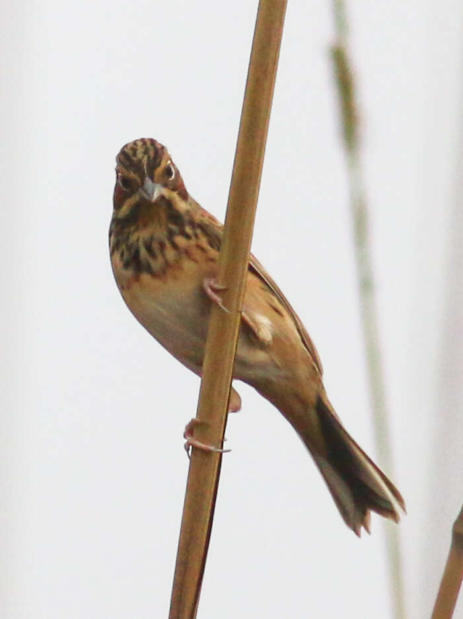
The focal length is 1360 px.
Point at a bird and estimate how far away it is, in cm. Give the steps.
Pixel: (267, 323)
Opposite edges: (115, 167), (396, 521)
Apparent size = √((396 − 115)² + (521 − 167)²) = 452 px
Physical size ≈ 13.7 cm
Depth = focal length × physical size / apparent size = 1360 × 13.7 / 452 = 41.2 cm
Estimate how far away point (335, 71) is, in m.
0.248
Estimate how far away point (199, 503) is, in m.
0.280
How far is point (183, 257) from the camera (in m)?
0.412
